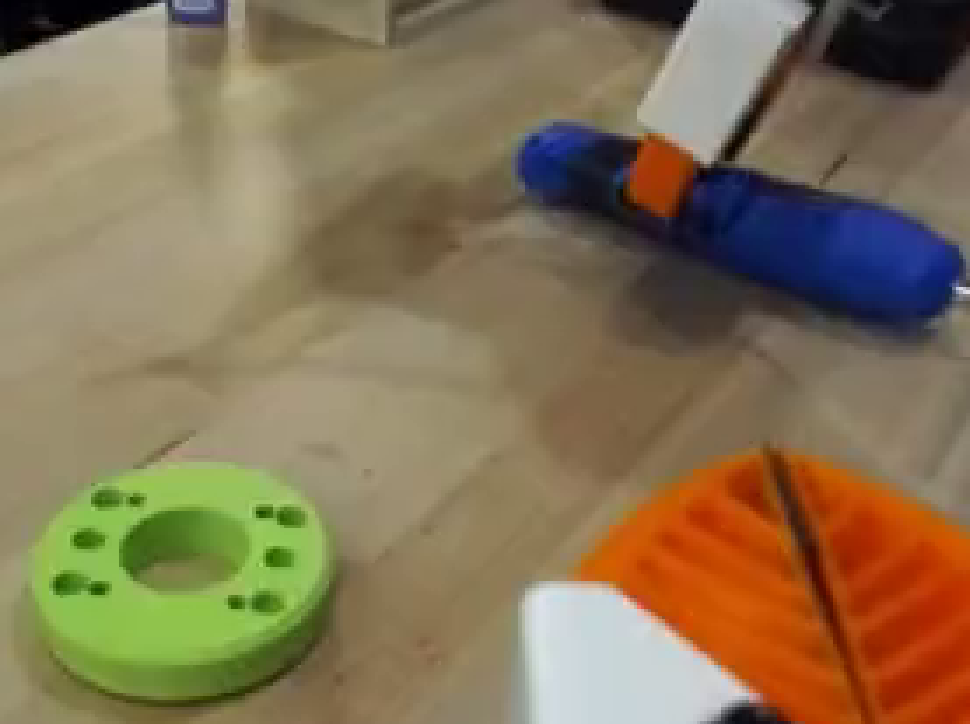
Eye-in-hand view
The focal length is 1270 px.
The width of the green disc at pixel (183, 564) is 8.7cm.
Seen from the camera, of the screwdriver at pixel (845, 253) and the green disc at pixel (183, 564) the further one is the screwdriver.
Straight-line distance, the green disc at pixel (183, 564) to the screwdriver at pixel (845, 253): 30.3cm.
